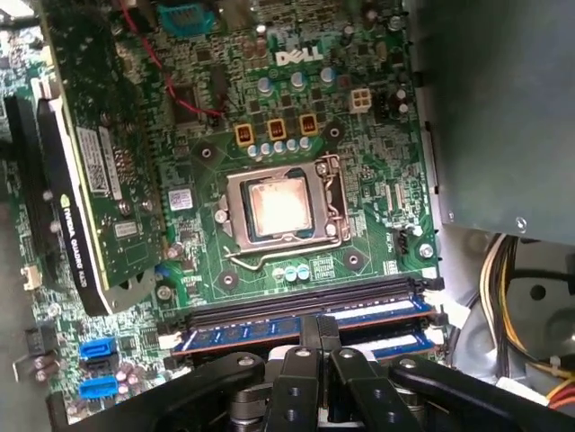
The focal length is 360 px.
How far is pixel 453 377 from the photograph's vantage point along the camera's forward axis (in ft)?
0.330

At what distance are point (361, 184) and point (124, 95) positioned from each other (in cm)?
13.7

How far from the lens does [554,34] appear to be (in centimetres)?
11.2

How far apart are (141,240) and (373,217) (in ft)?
0.418

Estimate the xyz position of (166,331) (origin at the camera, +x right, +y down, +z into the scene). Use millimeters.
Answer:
(-67, 61, 194)

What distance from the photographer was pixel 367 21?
0.650 ft

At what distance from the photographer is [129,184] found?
6.67 inches

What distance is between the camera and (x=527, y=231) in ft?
0.458

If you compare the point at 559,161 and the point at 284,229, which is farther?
the point at 284,229

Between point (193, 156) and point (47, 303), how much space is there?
125 millimetres

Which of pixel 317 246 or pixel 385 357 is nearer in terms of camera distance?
pixel 385 357

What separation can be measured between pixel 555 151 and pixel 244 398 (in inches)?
5.07

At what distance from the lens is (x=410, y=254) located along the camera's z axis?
0.210m

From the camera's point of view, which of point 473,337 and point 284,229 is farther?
point 473,337

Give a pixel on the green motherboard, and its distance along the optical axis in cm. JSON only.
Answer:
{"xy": [377, 135], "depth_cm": 20.5}

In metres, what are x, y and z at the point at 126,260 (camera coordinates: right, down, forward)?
(-0.071, 0.018, 0.156)

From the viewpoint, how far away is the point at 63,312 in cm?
21.2

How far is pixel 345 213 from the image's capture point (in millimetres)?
205
